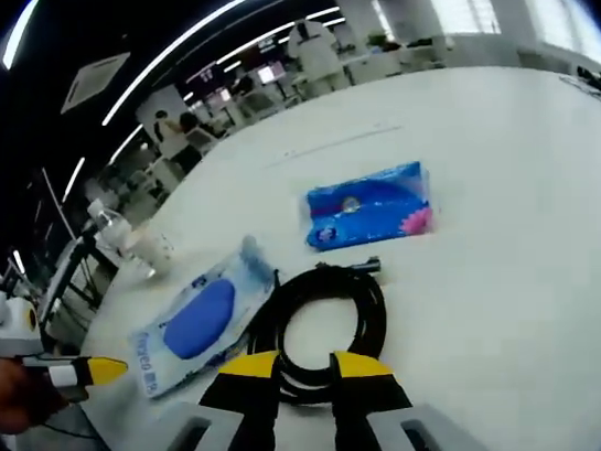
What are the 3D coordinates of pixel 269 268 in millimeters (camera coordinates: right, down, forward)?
(-26, 37, 196)

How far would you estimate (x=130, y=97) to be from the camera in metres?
3.326

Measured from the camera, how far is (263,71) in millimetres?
2745

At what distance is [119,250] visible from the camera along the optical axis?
31.7 cm

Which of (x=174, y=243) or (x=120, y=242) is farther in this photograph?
(x=174, y=243)

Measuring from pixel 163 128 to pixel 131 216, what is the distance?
2.337 m

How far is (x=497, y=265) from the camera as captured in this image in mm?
132

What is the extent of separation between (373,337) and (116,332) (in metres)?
0.427

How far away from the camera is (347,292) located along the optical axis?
176 mm

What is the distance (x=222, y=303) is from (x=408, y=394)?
0.617 ft

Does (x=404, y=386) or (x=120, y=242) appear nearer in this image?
(x=404, y=386)

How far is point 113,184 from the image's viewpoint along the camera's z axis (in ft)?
13.120

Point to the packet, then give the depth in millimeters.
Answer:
[204,318], 213 millimeters

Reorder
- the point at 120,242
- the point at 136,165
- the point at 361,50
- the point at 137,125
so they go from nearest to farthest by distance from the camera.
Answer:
the point at 120,242 < the point at 361,50 < the point at 137,125 < the point at 136,165

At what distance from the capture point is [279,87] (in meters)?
2.737

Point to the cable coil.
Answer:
(324, 320)

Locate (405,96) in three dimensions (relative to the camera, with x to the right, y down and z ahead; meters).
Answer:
(0.281, -0.354, 0.517)

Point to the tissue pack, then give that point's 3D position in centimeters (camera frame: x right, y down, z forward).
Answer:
[369,206], at (7.3, -2.0, 23.7)

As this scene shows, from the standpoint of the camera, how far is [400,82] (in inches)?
26.39

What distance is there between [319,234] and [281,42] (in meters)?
3.479
